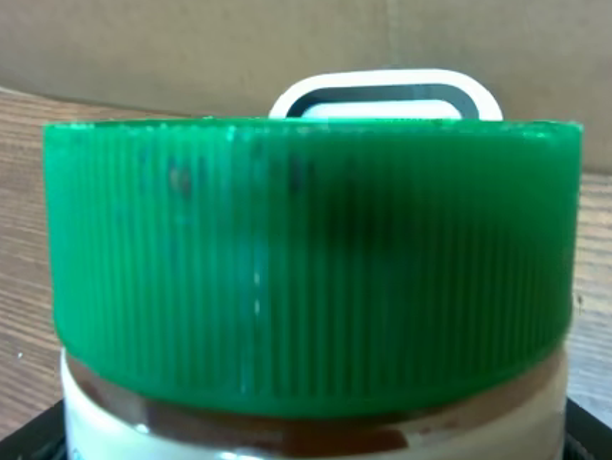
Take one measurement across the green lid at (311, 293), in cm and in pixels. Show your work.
Actual span ≈ 3.3 cm
Endpoints: (311, 416), (313, 122)
Span in pixels = √((313 - 311)² + (416 - 122)²) = 294 px
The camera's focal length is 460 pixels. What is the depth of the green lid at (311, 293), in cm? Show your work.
Distance = focal length × actual span / span in pixels = 460 × 3.3 / 294 = 5.2 cm
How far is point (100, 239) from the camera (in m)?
0.057
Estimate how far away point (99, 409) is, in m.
0.063
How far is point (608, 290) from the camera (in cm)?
20.6
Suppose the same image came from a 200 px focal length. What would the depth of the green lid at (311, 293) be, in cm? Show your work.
Distance = focal length × actual span / span in pixels = 200 × 3.3 / 294 = 2.2 cm
